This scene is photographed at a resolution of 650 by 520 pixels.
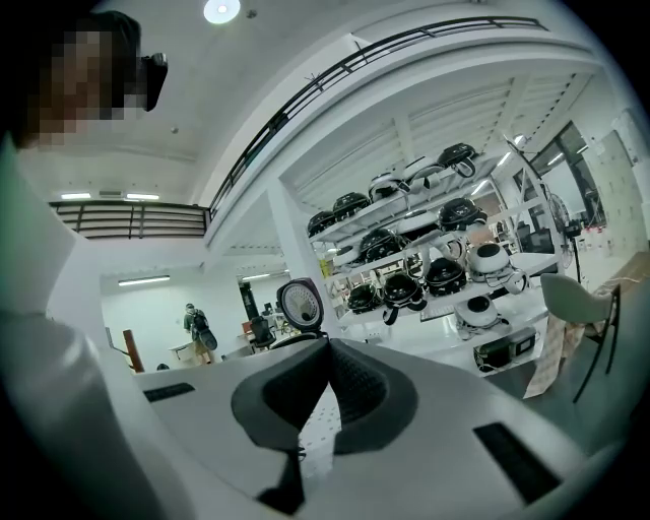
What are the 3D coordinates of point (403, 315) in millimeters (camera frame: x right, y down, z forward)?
(574, 390, 1088)

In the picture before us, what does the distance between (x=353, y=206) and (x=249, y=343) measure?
4.620 metres

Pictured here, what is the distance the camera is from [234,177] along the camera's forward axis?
2.460 meters

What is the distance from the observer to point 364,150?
180.8 centimetres

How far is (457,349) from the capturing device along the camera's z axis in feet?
2.878

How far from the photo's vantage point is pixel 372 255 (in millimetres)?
1185

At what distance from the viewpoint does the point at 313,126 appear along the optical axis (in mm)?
1209

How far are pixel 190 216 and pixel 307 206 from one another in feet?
9.150

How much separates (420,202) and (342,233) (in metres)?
0.913

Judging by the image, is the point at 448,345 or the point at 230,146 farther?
the point at 230,146

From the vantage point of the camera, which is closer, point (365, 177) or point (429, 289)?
point (429, 289)

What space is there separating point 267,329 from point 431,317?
407.4 cm

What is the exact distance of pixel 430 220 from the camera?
91.3cm

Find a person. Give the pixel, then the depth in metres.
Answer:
(193,323), 2.398 metres

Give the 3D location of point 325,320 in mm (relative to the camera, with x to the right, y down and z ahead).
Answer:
(-37, 522, 1391)

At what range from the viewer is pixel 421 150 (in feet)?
6.323

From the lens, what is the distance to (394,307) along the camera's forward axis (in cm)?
116.6

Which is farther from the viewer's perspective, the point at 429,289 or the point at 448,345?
the point at 429,289
